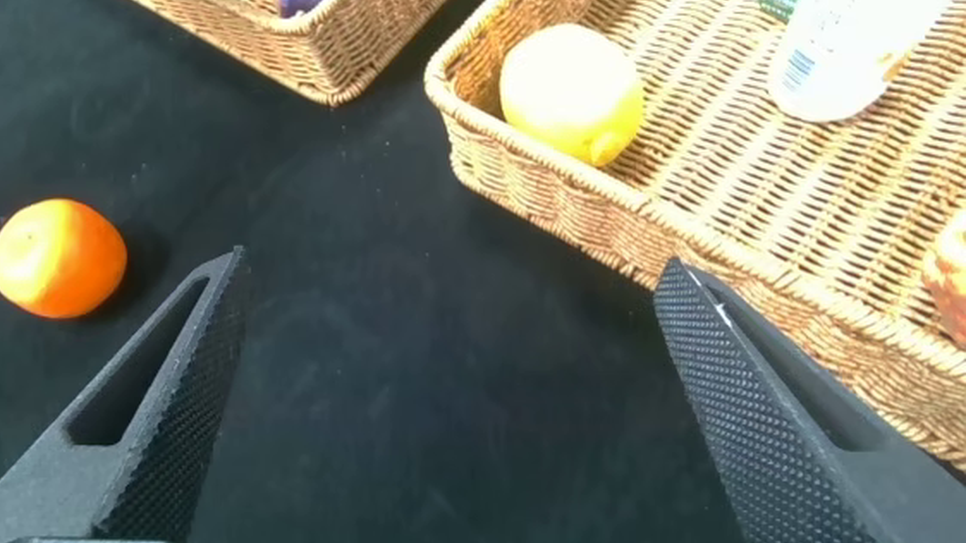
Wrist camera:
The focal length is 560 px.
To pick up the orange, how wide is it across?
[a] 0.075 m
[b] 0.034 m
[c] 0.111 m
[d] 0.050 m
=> [a]
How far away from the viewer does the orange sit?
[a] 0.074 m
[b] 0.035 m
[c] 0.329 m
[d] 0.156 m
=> [c]
